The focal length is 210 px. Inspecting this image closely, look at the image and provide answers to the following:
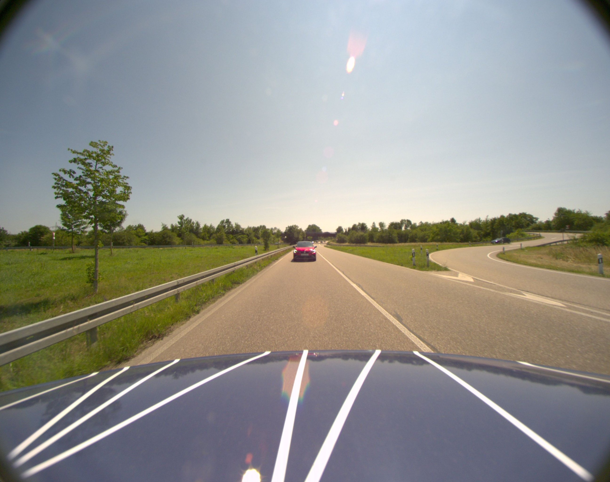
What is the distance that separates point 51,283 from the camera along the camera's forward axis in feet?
27.9

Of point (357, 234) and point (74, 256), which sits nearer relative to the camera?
point (74, 256)

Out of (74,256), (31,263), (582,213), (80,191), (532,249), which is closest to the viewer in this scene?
(80,191)

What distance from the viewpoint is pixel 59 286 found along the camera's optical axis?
822 centimetres

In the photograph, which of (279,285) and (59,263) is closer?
(279,285)

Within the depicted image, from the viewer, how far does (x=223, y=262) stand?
1727 cm

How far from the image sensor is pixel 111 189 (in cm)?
653

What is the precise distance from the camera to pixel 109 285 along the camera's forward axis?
28.6 feet

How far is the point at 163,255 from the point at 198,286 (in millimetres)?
18871

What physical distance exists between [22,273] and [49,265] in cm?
335

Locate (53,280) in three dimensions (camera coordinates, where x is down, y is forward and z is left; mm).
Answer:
(1586, 9060, 10686)

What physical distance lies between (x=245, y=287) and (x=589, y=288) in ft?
39.1

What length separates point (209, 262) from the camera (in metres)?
16.3

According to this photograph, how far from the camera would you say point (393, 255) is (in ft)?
70.1

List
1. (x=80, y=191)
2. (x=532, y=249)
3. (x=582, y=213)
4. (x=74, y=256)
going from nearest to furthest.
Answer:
(x=80, y=191), (x=74, y=256), (x=532, y=249), (x=582, y=213)

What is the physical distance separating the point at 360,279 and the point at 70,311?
30.4ft

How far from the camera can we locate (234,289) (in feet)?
25.2

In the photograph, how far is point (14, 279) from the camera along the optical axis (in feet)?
28.3

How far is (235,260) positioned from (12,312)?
1396 cm

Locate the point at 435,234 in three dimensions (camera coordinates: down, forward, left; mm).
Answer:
(-2675, 65602, -39642)

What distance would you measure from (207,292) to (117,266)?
1118 cm

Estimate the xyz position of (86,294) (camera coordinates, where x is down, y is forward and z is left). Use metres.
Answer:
(1.50, 6.34, 6.51)

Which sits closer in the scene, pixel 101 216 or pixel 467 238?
pixel 101 216
